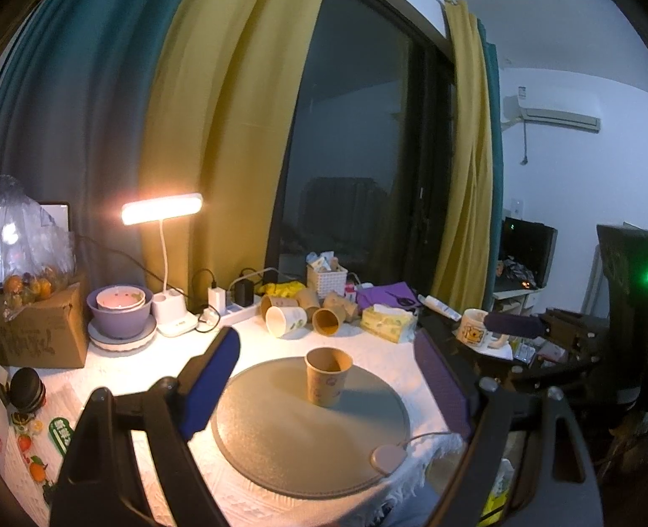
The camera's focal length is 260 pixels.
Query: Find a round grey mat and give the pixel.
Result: x=293, y=438
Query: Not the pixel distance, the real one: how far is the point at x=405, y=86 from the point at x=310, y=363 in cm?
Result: 152.0 cm
